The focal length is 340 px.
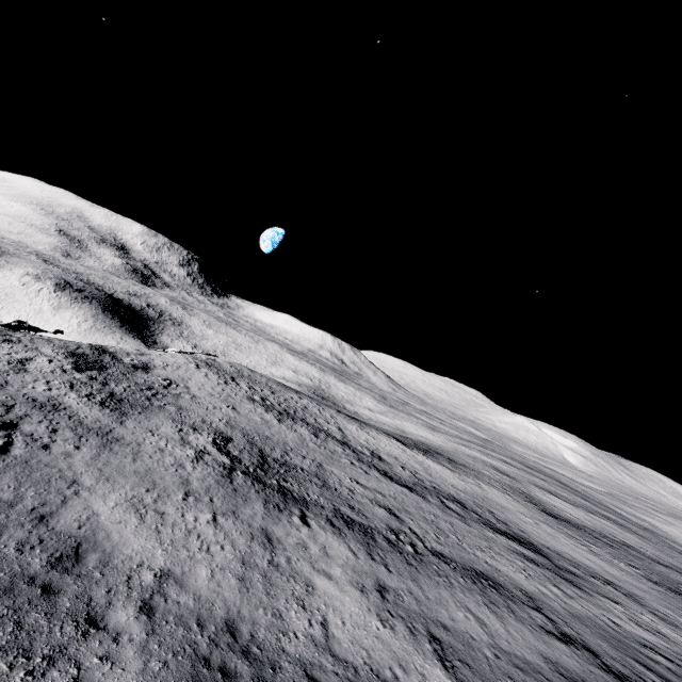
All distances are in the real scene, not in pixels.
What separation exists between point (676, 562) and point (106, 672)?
69953 millimetres

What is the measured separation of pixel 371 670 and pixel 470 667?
3461 mm

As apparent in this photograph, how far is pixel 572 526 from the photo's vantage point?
1594 inches

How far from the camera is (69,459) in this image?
40.6ft

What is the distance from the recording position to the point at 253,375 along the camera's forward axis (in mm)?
50312

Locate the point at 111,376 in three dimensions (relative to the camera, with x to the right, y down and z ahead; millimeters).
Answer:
(-16415, 2552, 24375)

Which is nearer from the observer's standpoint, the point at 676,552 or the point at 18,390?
the point at 18,390

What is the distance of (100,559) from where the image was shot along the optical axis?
336 inches

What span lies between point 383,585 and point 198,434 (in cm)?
1346

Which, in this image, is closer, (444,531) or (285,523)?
(285,523)

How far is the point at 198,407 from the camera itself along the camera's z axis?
2586cm

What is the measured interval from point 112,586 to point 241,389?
30.7m

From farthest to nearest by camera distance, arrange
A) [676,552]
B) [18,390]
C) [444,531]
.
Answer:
1. [676,552]
2. [444,531]
3. [18,390]

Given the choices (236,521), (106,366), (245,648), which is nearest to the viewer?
(245,648)

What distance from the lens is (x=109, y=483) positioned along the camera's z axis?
1187cm

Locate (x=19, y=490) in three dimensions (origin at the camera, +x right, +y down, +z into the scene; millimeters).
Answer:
(-9230, 4301, 9797)

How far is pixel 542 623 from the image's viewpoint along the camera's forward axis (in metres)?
14.0

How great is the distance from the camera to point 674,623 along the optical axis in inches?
802

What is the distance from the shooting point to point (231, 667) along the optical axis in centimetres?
710

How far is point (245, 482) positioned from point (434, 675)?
10373 millimetres

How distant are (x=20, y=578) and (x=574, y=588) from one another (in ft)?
84.4

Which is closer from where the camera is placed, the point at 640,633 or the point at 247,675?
the point at 247,675

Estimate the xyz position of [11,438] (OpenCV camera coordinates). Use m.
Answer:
(-11.92, 3.53, 12.33)
